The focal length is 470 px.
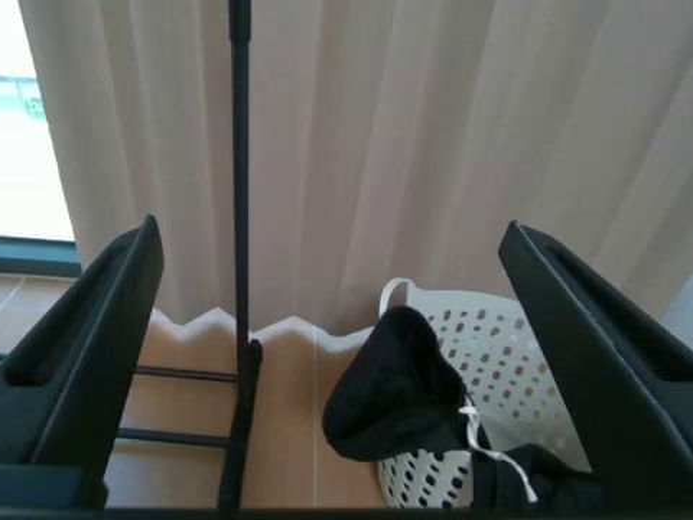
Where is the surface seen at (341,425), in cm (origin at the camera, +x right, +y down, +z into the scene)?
(-0.8, 22.9, 65.4)

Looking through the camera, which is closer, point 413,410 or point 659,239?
point 413,410

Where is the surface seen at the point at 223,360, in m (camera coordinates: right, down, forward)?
(-0.302, 0.246, 1.129)

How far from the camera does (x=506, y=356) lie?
97.4 cm

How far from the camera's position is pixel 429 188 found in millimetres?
1009

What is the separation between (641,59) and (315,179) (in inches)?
24.94

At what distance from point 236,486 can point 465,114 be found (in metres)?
0.81

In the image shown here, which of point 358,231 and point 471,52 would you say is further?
point 358,231

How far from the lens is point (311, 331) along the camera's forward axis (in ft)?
4.07

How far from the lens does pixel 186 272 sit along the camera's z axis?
3.570 feet

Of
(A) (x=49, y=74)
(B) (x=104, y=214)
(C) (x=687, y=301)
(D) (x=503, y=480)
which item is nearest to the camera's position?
(D) (x=503, y=480)

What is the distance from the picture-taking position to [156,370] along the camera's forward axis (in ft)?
3.46

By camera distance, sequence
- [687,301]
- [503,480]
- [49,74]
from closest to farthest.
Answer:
[503,480]
[49,74]
[687,301]

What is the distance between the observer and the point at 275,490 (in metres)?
0.88

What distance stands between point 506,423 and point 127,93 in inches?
40.48

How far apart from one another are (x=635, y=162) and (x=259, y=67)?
0.77 meters

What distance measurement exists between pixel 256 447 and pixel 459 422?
0.49 m

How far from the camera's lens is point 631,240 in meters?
1.12

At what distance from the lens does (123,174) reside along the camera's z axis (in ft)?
3.22

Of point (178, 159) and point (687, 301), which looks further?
point (687, 301)

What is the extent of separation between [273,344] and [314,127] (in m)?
0.56

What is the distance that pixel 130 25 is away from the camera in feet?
2.60

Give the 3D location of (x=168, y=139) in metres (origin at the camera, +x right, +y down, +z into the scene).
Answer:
(-0.354, -0.240, 0.906)
